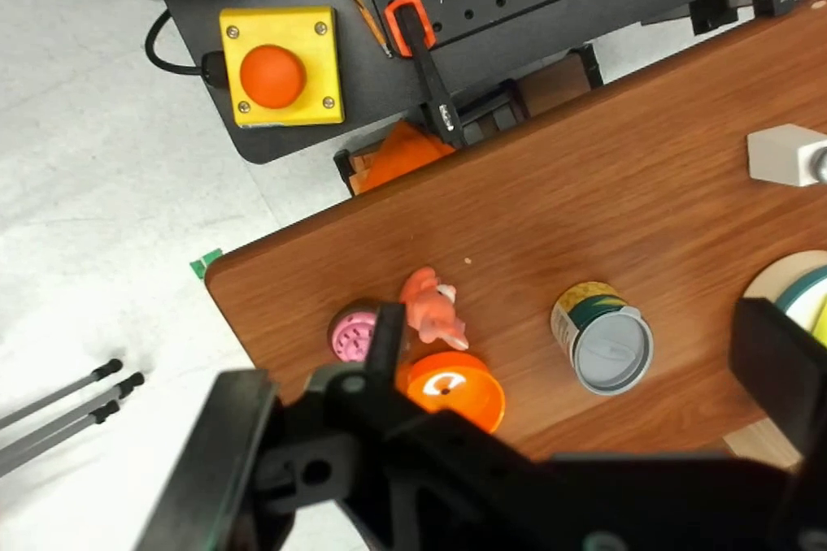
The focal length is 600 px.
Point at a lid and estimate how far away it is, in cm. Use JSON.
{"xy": [612, 357], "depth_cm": 46.3}
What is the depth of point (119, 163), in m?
1.17
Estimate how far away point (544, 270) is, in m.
0.49
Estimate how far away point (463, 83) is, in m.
0.48
